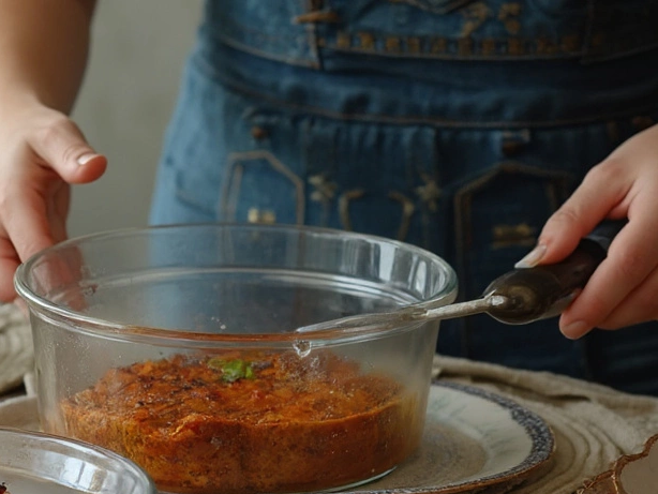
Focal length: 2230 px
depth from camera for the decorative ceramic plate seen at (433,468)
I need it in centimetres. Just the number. 121
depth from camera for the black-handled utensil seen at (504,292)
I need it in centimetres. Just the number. 117
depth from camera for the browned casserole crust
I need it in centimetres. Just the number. 114
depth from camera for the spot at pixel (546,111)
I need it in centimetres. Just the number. 149
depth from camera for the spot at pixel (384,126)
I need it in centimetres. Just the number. 152
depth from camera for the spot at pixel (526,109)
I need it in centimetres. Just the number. 149
